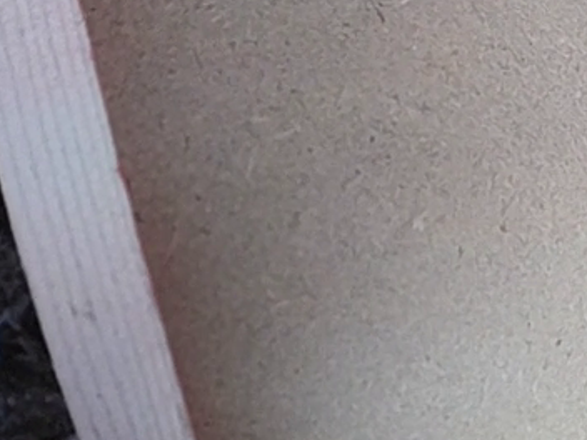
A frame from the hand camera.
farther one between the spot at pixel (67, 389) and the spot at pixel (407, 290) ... The spot at pixel (407, 290).
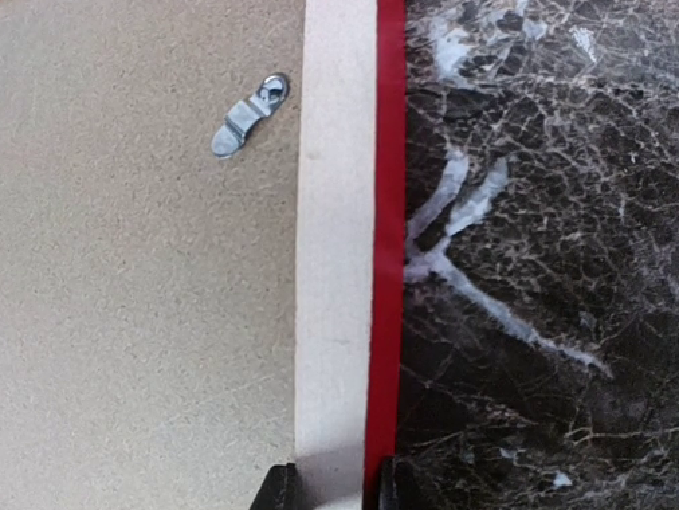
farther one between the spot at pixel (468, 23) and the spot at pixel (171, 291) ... The spot at pixel (171, 291).
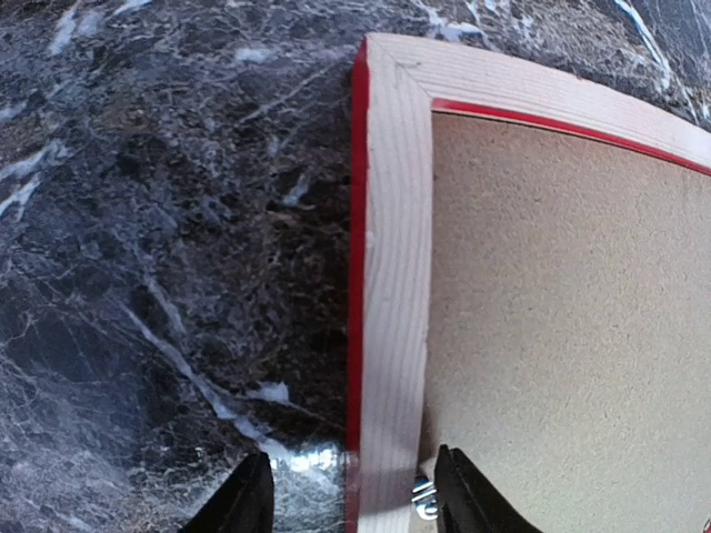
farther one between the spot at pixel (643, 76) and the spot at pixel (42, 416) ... The spot at pixel (643, 76).
